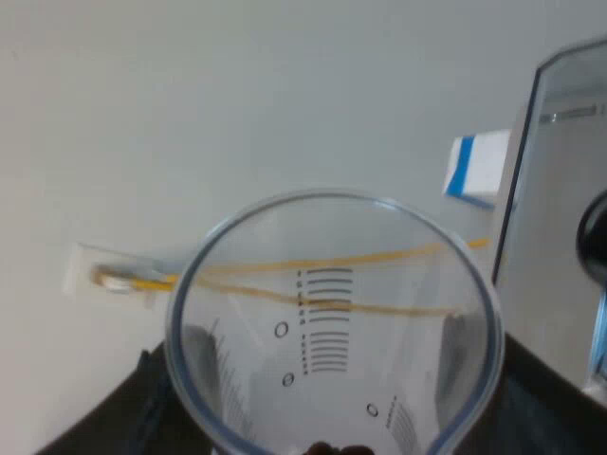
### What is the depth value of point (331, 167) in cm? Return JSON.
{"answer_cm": 99.1}

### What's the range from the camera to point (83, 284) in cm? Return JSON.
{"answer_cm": 89.2}

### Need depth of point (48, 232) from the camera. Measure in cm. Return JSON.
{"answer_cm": 87.8}

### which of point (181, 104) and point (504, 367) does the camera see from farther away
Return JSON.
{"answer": "point (181, 104)"}

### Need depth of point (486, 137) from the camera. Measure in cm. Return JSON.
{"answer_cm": 68.1}

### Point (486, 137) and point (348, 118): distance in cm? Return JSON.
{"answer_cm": 34.3}

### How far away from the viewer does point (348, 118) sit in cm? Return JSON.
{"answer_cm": 98.1}

